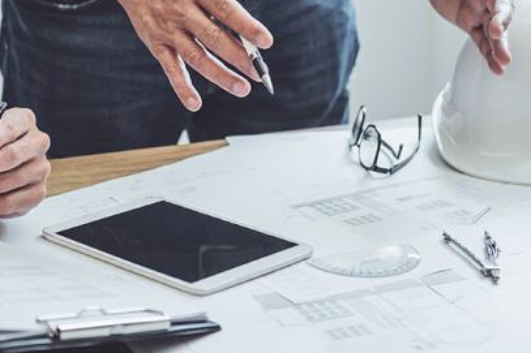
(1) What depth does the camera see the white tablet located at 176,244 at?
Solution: The white tablet located at 176,244 sits about 1.652 m away.
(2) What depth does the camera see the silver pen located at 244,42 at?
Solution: The silver pen located at 244,42 sits about 1.646 m away.
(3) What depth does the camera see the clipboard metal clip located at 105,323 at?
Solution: The clipboard metal clip located at 105,323 sits about 1.452 m away.
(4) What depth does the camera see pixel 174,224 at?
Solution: Pixel 174,224 sits about 1.698 m away.
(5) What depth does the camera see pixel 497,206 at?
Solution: Pixel 497,206 sits about 1.795 m away.
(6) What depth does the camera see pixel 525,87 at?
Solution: Pixel 525,87 sits about 1.873 m away.
